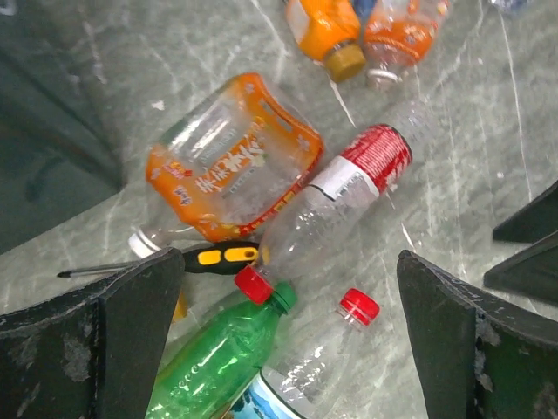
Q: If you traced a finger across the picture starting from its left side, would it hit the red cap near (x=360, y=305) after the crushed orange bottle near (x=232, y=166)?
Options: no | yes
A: yes
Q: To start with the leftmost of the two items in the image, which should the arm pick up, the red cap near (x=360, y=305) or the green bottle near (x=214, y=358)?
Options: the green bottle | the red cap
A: the green bottle
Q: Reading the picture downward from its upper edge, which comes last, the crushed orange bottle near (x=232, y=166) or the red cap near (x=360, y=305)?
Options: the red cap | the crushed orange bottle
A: the red cap
